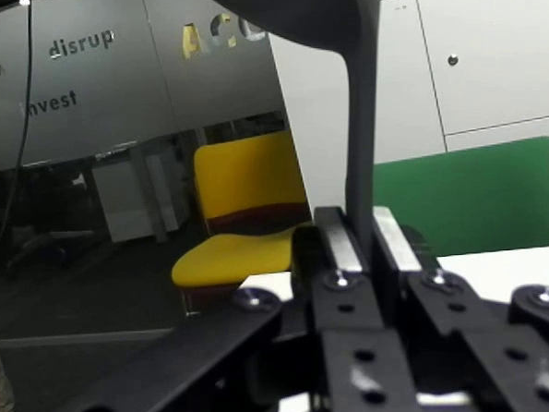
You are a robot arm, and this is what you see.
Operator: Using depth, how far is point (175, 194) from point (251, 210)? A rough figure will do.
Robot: Somewhere around 2.29 m.
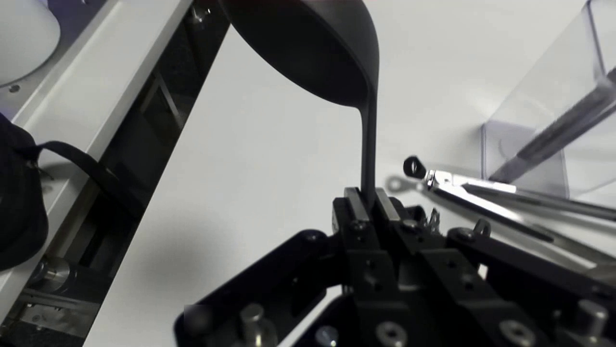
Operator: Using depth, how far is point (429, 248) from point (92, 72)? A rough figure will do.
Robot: Somewhere around 0.43 m.
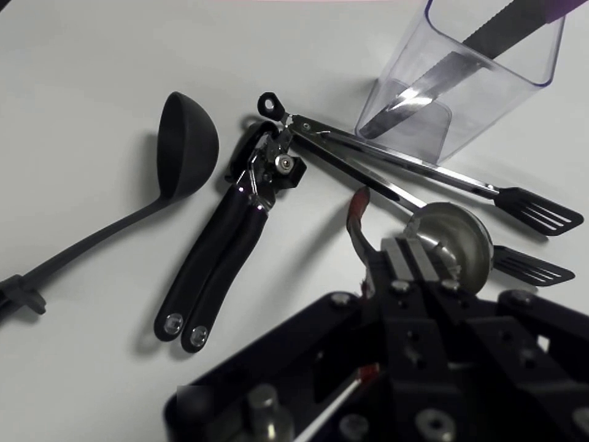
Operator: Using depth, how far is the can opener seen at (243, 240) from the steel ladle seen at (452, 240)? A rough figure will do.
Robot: Somewhere around 0.19 m.
